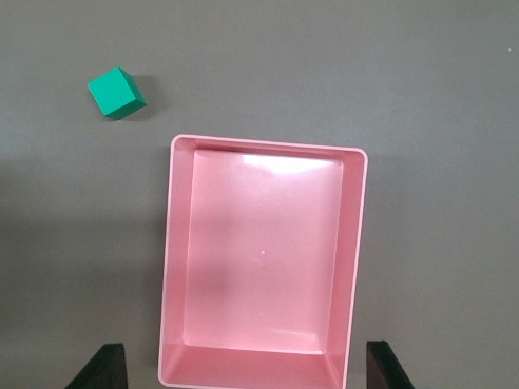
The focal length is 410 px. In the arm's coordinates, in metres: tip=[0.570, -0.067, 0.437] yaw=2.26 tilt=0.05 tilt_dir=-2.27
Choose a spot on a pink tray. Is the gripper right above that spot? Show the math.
Pink tray: at (265, 214)
Going straight down, the gripper lands at: (266, 220)
Gap right in the image ≈ -0.002 m
Gap up in the image ≈ 0.009 m
Image right, in the arm's axes = (cos(yaw), sin(yaw)) = (cos(2.26), sin(2.26)) = (-0.636, 0.772)
Image up, in the arm's axes = (-sin(yaw), cos(yaw)) = (-0.772, -0.636)
Move = gap right · image right + gap up · image up = -0.002 · (-0.636, 0.772) + 0.009 · (-0.772, -0.636) = (-0.006, -0.007) m
New position = tip + move = (0.570, -0.067) + (-0.006, -0.007) = (0.564, -0.074) m
Distance to move = √((-0.006)² + (-0.007)²) = 0.009 m
Lined up (within 0.02 m)? 0.009 < 0.02, so yes
